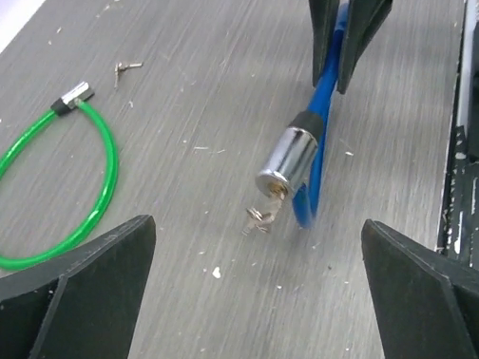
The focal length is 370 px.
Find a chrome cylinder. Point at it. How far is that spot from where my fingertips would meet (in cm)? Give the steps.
Where the fingertips would meet: pixel (256, 225), depth: about 14.9 cm
Chrome cylinder: pixel (284, 172), depth: about 20.7 cm
Ahead = object depth - fingertip depth = 20.7 - 14.9 = 5.8 cm
Right of the fingertips: about 1.5 cm
Down from the fingertips: about -2.3 cm
Distance = sqrt(ahead^2 + right^2 + down^2) = sqrt(5.8^2 + 1.5^2 + (-2.3)^2) = 6.4 cm
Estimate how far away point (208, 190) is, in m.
0.411
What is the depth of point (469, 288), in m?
0.080
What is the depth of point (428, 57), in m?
0.446
